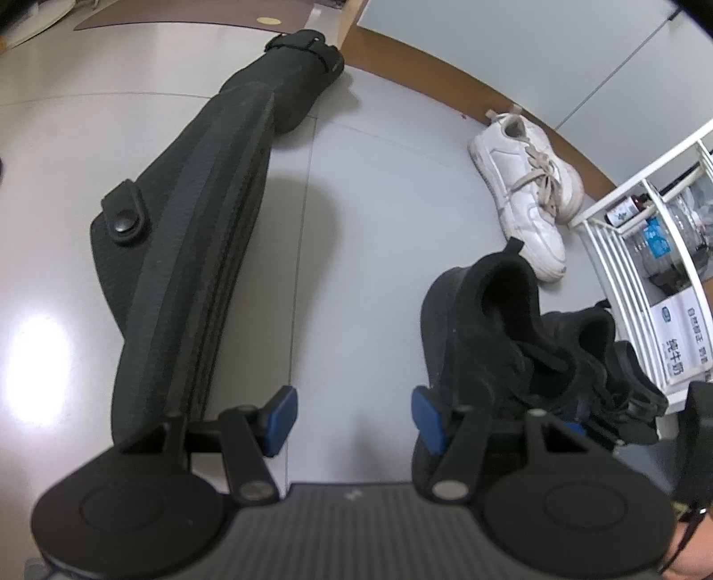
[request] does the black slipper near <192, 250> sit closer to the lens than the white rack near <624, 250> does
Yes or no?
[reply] yes
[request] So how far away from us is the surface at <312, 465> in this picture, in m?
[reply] ~0.245m
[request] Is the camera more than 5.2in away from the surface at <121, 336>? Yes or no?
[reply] yes
